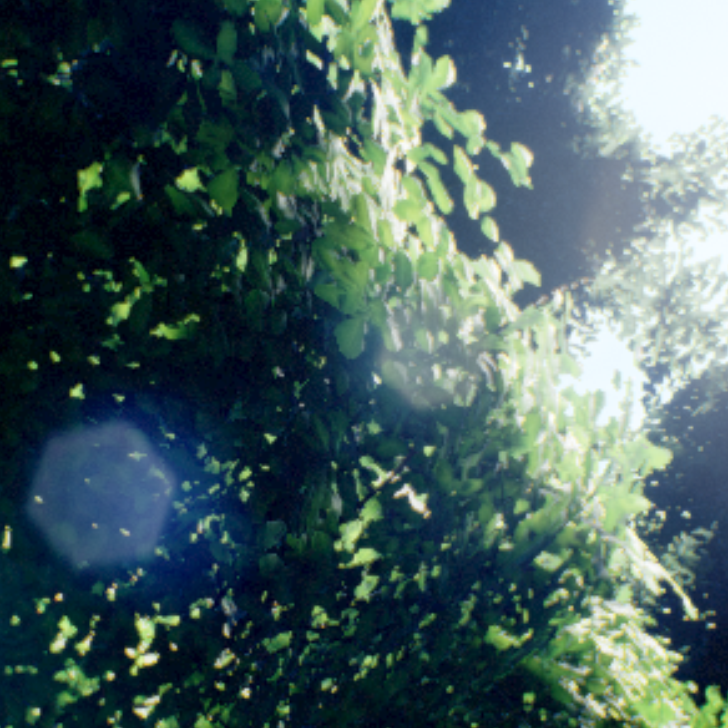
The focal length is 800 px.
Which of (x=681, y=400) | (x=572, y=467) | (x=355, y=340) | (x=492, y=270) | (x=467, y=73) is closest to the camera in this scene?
(x=355, y=340)

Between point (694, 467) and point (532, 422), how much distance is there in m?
31.5

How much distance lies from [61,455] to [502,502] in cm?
163

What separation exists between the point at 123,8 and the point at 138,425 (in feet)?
2.42

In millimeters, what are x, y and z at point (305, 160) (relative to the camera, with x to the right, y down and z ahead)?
(-104, -344, 1383)

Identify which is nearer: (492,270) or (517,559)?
(517,559)

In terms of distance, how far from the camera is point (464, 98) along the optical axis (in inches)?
1423

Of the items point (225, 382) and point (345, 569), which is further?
point (345, 569)

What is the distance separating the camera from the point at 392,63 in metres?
1.58

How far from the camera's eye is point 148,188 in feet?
3.93

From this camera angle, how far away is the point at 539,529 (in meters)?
1.69

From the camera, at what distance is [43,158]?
1.20m

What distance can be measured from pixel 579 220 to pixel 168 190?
33.0 meters

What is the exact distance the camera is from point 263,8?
1310 millimetres

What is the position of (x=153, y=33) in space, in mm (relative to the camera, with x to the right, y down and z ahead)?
(-336, -518, 1268)

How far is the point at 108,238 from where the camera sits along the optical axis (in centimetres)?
108

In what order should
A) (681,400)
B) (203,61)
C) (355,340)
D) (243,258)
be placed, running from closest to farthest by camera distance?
(203,61), (355,340), (243,258), (681,400)

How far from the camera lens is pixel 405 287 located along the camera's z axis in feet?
4.55

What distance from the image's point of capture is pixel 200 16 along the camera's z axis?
128 centimetres

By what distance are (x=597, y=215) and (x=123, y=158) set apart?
3285cm

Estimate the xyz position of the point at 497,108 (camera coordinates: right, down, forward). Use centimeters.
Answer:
(565, -1102, 3621)

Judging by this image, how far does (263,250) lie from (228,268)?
1.29 metres

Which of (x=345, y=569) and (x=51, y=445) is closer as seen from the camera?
(x=51, y=445)
